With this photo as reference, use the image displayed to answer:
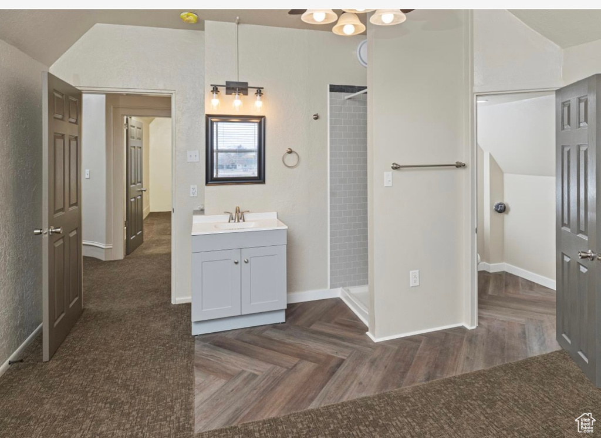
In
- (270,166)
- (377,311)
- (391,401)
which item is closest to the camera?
(391,401)

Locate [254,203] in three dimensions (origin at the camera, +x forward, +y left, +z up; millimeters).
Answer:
(3717, 433, 143)

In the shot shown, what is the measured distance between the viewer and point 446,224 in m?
3.19

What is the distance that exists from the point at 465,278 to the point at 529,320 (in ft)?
2.43

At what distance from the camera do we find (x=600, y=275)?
93.3 inches

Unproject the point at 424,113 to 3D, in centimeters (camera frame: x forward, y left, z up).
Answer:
(305, -96, 81)

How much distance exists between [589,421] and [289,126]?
3025 mm

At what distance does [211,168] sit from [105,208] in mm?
2797

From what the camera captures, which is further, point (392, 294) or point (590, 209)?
point (392, 294)

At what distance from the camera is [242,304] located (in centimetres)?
323

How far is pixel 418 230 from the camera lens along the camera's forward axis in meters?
3.12

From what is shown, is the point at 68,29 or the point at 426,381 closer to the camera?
the point at 426,381

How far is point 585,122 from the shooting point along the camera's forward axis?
2.48m

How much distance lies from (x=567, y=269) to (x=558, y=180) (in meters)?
0.63

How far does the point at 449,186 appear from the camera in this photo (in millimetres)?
3174

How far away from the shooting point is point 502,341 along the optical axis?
3020 millimetres

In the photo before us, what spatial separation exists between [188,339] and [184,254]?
1023 millimetres

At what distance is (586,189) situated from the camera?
8.05 ft

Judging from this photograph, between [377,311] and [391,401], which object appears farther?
[377,311]

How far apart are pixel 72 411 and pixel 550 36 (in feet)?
13.2

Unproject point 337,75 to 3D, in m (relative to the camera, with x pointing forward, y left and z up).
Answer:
(3.86, -0.36, 1.40)

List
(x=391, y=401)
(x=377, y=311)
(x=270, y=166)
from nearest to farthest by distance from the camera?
(x=391, y=401)
(x=377, y=311)
(x=270, y=166)

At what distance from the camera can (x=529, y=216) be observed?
4543 mm
